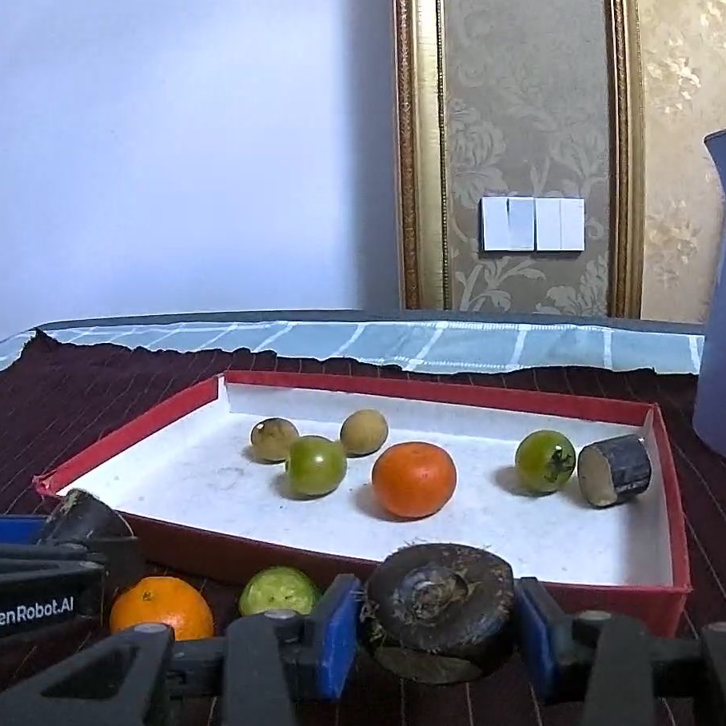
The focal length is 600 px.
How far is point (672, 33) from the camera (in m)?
0.836
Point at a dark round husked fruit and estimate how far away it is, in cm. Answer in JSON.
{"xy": [436, 601], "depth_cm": 12.9}
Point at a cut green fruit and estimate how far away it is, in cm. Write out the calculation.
Position in the image: (547, 457)
Opposite edges: (522, 482), (567, 438)
Span in pixels = sqrt((567 - 522)^2 + (482 - 438)^2) = 63 px
Physical span ≈ 3.4 cm
Depth = focal length * physical span / span in pixels = 600 * 3.4 / 63 = 32.4 cm
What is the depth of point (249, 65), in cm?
85.5
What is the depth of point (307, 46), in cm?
84.7
